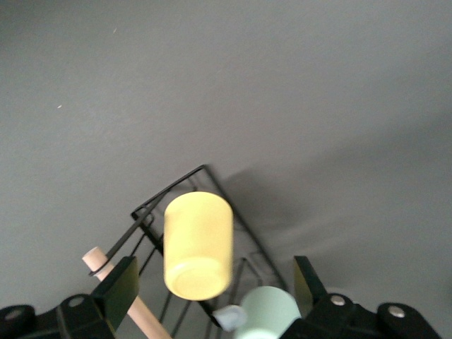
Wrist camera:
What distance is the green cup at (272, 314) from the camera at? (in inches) 11.0 in
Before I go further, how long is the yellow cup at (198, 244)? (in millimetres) 101 mm
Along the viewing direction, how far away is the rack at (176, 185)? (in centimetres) 37.8 cm
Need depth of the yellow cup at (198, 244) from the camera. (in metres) 0.238 m
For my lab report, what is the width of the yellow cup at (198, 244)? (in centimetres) 6.6 cm
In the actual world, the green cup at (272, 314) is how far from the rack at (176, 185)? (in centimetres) 19.9 cm
